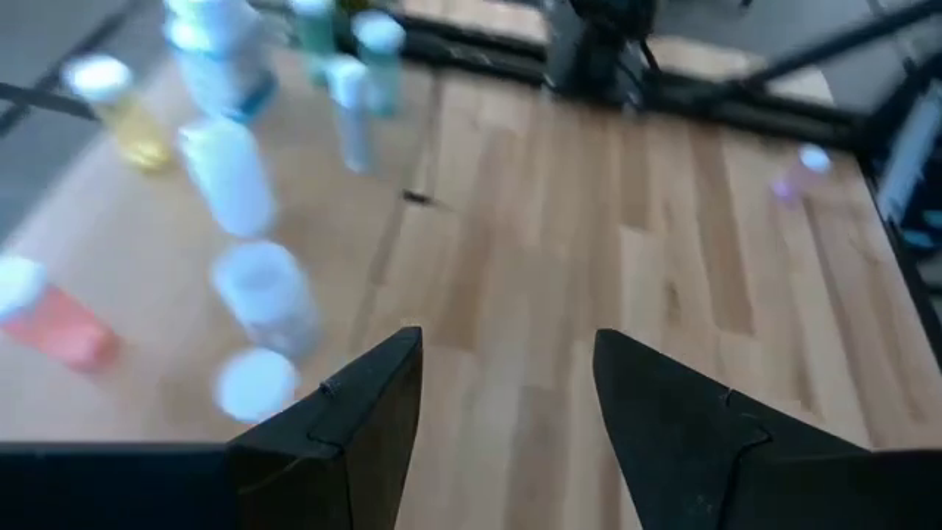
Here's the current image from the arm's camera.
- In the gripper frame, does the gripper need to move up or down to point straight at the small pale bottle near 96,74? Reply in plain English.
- To aim directly at the small pale bottle near 96,74, the end effector must shift, in its own frame, up.
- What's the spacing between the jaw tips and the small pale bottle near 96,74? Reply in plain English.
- Measured from the fingertips, the small pale bottle near 96,74 is 278 millimetres away.
